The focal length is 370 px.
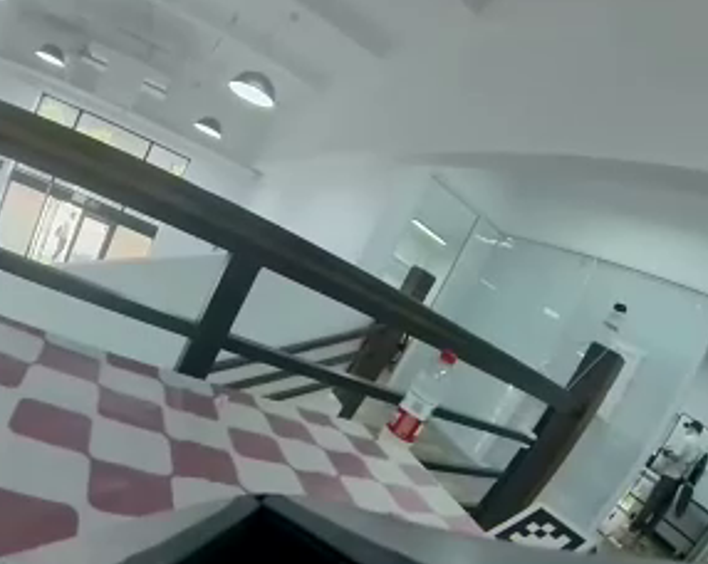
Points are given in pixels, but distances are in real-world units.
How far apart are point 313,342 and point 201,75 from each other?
460.5cm

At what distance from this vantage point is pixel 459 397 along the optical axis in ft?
13.364

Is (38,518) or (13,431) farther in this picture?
(13,431)

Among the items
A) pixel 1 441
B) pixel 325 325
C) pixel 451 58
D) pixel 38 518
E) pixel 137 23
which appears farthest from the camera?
pixel 137 23

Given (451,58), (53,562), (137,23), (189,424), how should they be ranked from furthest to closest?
(137,23) > (451,58) > (189,424) > (53,562)

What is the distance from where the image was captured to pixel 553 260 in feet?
14.178

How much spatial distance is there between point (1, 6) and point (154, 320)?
647.8 cm

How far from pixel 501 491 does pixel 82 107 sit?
6.732 metres

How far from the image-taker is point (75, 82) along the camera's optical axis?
438.9cm

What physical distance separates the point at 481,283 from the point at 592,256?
54.84 inches

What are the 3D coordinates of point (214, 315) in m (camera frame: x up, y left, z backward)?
(-0.060, 0.255, -0.654)

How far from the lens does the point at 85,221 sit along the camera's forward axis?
415.3 cm

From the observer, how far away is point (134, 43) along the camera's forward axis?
171.78 inches

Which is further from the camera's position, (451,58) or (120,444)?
(451,58)

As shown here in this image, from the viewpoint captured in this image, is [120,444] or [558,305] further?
[558,305]

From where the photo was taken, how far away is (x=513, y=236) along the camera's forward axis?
4878mm

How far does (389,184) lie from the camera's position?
150.26 inches

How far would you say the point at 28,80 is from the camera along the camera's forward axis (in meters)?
4.009

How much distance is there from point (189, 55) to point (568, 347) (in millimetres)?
6035

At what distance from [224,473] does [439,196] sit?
14.525 feet

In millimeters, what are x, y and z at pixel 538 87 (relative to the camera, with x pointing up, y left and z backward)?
(1377, -1363, -2573)

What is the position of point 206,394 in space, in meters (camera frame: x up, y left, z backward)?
(-0.181, 0.230, -0.546)

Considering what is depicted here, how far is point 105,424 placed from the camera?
0.340 m
